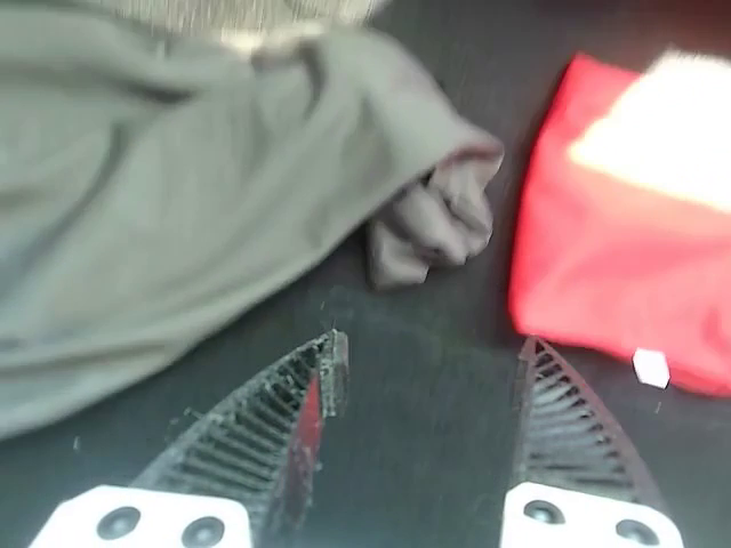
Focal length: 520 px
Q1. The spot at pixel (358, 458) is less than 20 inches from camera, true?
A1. Yes.

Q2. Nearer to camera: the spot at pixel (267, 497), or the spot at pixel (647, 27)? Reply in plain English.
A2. That's the spot at pixel (267, 497).

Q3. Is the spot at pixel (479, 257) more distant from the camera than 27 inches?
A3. No.

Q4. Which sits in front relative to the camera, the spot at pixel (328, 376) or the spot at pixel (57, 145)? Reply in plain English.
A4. It's the spot at pixel (328, 376).

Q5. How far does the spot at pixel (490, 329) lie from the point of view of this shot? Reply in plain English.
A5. The spot at pixel (490, 329) sits about 11.6 inches away.

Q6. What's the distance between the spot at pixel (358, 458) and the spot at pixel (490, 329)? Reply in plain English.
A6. Just about 4.1 inches.

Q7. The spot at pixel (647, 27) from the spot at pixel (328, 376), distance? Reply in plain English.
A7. I get 11.6 inches.

